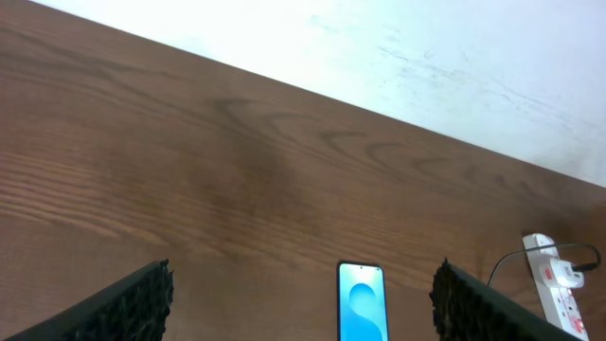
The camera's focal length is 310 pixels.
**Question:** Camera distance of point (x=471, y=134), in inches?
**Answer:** 27.3 in

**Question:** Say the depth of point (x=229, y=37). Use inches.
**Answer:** 21.0 in

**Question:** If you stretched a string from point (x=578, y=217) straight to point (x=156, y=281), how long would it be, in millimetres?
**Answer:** 947 mm

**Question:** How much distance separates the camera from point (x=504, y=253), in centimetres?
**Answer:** 59.2 cm

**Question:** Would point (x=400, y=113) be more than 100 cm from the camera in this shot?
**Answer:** no

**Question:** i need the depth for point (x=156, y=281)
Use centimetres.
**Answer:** 8.6 cm

